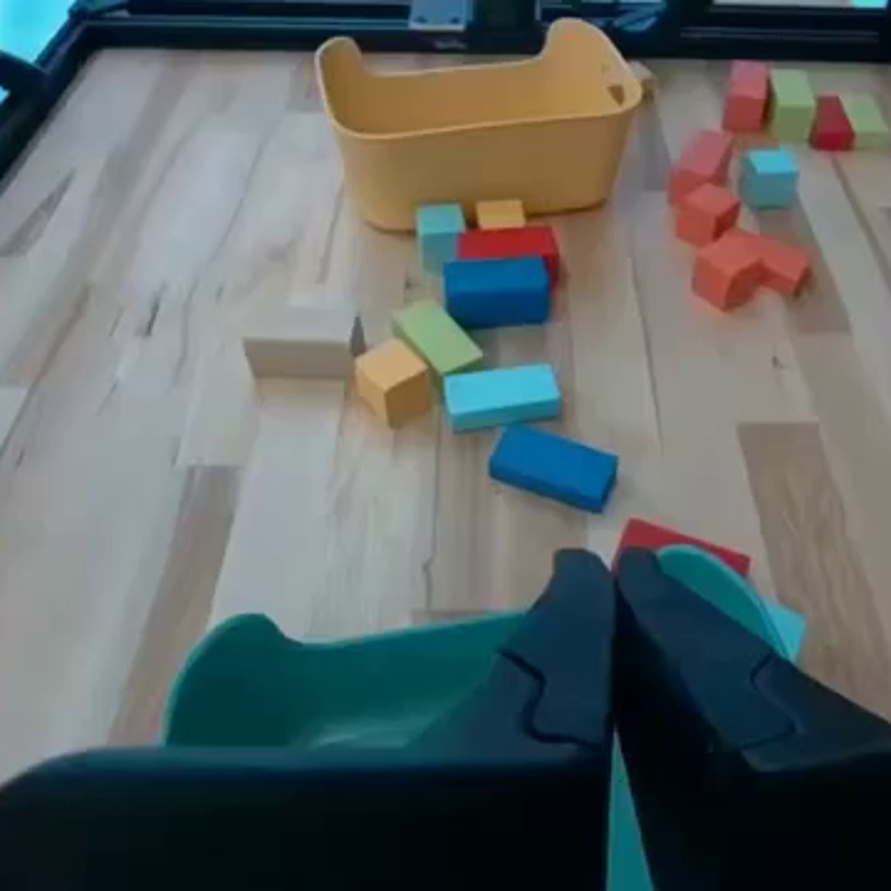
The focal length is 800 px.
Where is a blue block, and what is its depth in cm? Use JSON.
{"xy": [540, 461], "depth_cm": 40.5}
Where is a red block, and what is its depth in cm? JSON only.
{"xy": [639, 528], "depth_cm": 38.4}
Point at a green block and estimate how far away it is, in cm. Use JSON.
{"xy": [431, 332], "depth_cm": 46.2}
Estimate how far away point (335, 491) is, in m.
0.409
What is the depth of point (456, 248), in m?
0.500
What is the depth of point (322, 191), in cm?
57.0
